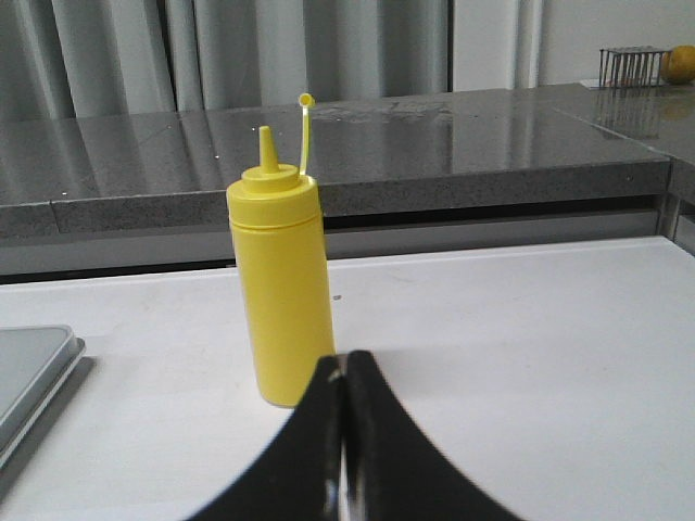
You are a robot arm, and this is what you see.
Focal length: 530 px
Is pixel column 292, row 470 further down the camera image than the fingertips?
yes

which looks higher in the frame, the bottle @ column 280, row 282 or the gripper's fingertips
the bottle @ column 280, row 282

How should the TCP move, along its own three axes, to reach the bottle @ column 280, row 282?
4.7 cm left, 7.5 cm down, 22.4 cm forward

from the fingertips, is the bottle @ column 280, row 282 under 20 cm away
no

